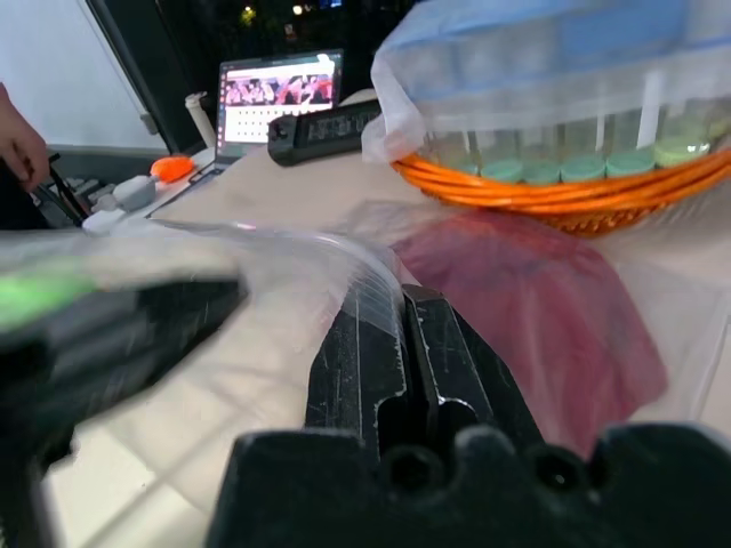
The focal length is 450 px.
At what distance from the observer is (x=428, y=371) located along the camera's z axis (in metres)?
0.070

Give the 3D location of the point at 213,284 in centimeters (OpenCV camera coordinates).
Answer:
(-4.8, 0.3, 14.5)

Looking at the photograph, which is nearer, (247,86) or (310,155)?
(310,155)

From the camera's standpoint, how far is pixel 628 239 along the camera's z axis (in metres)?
0.335

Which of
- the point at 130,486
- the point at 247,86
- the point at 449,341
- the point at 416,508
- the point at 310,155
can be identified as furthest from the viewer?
the point at 247,86

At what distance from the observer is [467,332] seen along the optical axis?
0.079 m

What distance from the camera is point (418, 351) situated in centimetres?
7.4

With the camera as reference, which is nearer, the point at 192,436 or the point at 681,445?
the point at 681,445

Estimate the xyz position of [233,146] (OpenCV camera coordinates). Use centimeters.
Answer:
(-26.9, -26.9, 95.2)

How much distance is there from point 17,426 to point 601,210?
0.297m

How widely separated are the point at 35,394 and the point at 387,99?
0.295m

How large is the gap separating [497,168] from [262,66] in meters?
0.664

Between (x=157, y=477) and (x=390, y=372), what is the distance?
0.252 metres

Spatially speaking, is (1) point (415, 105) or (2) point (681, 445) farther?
(1) point (415, 105)

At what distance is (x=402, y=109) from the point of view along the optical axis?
1.089 ft

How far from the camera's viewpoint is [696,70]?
280mm

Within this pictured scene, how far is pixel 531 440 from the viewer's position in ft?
0.219

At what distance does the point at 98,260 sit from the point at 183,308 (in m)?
0.032

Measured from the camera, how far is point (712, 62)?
276 millimetres

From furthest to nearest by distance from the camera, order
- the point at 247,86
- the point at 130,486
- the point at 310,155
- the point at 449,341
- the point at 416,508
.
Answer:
the point at 247,86
the point at 310,155
the point at 130,486
the point at 449,341
the point at 416,508

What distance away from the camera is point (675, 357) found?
0.246m

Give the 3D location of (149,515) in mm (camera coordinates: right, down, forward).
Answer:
(-117, 134, 248)
